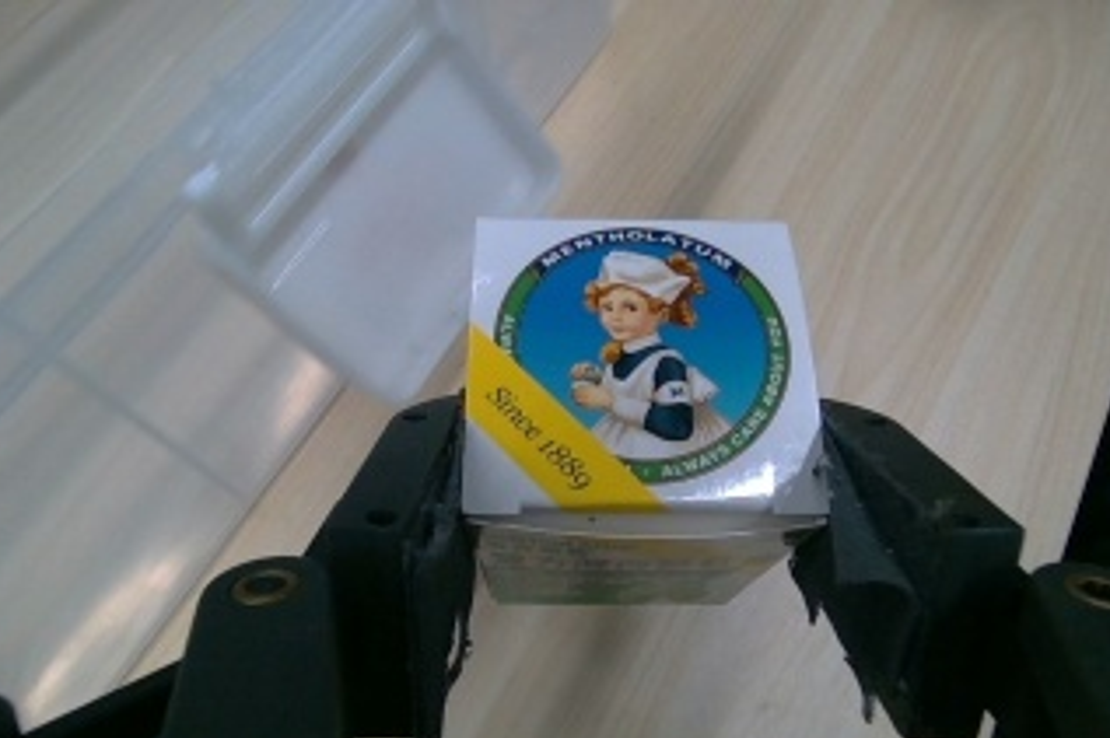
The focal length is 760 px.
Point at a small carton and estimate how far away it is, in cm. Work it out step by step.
Pixel: (642, 491)
Opposite edges: (467, 410), (817, 410)
Size in pixels = 817 − 467 = 350 px
Real size ≈ 3.9 cm
Distance = focal length × real size ÷ size in pixels = 760 × 3.9 ÷ 350 = 8.5 cm
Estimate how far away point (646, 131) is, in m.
0.249
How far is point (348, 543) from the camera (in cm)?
7.2
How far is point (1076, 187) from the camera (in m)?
0.244
